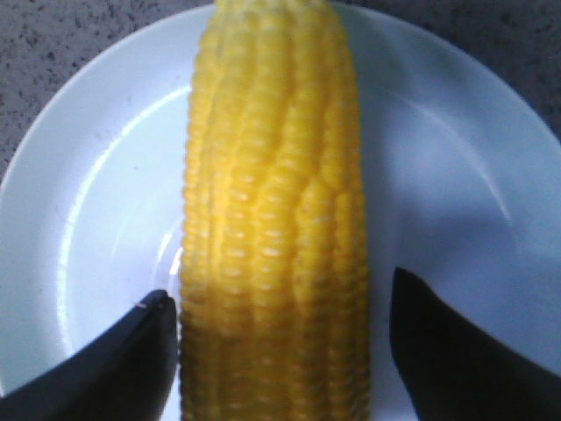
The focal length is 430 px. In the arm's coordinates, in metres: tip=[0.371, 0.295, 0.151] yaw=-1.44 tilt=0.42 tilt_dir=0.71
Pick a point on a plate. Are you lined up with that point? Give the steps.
Plate: pixel (462, 162)
Where the gripper would land: (288, 318)
Error right in the picture ≈ 0.047 m
Error up in the picture ≈ 0.041 m
Picture right, in the arm's axes = (cos(yaw), sin(yaw)) = (cos(-1.44), sin(-1.44)) = (0.130, -0.991)
Picture up, in the arm's axes = (-sin(yaw), cos(yaw)) = (0.991, 0.130)
Move = error right · picture right + error up · picture up = 0.047 · (0.130, -0.991) + 0.041 · (0.991, 0.130) = (0.047, -0.041) m
Goal = tip + move = (0.371, 0.295) + (0.047, -0.041) = (0.418, 0.254) m
Distance to move = √(0.047² + (-0.041)²) = 0.062 m
Lined up (within 0.02 m)? 0.062 ≥ 0.02, so no
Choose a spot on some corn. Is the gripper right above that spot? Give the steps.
Corn: pixel (275, 265)
Where the gripper would land: (288, 318)
Error right in the picture ≈ 0.003 m
Error up in the picture ≈ 0.019 m
Picture right, in the arm's axes = (cos(yaw), sin(yaw)) = (cos(-1.44), sin(-1.44)) = (0.130, -0.991)
Picture up, in the arm's axes = (-sin(yaw), cos(yaw)) = (0.991, 0.130)
Move = error right · picture right + error up · picture up = 0.003 · (0.130, -0.991) + 0.019 · (0.991, 0.130) = (0.019, -0.001) m
Goal = tip + move = (0.371, 0.295) + (0.019, -0.001) = (0.390, 0.294) m
Distance to move = √(0.019² + (-0.001)²) = 0.019 m
Lined up (within 0.02 m)? 0.019 < 0.02, so yes
